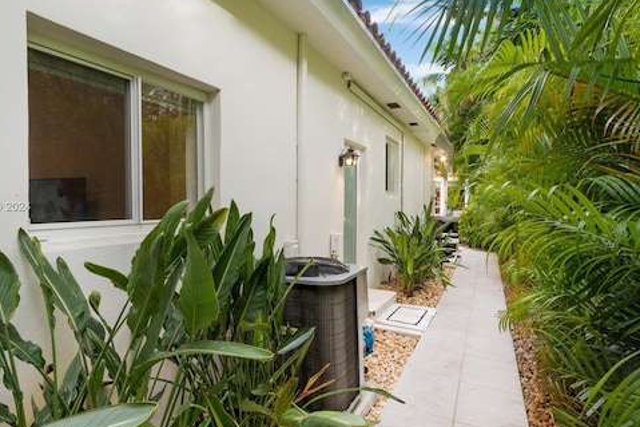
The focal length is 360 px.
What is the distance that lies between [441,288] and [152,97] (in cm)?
576

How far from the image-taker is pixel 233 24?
8.67 ft

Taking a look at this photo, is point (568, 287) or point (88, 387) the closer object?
point (88, 387)

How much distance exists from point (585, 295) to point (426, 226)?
4.11 metres

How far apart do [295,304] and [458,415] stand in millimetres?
1486

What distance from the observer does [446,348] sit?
397cm

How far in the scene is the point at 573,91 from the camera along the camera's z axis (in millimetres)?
2189

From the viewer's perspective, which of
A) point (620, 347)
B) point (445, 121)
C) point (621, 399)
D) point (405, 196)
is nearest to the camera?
point (621, 399)

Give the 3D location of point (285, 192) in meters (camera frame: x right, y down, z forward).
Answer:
(-0.35, -0.21, 3.40)

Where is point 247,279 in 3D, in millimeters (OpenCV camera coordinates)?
(-404, 358, 1927)

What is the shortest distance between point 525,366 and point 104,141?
4127 millimetres

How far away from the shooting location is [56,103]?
67.7 inches

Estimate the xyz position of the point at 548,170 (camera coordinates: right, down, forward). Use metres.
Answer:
(1.52, -0.29, 2.56)

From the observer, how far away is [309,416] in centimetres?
127

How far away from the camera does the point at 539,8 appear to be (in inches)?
73.2

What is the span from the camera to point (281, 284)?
2.08m

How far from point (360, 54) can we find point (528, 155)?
7.23 feet

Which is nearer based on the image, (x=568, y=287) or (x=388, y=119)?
(x=568, y=287)

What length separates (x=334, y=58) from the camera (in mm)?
4215

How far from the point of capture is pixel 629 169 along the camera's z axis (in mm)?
2026

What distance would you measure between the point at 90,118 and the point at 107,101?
158 millimetres

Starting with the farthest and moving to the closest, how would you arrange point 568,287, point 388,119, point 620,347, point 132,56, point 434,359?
point 388,119 > point 434,359 > point 568,287 > point 620,347 > point 132,56

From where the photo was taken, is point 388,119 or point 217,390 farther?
point 388,119
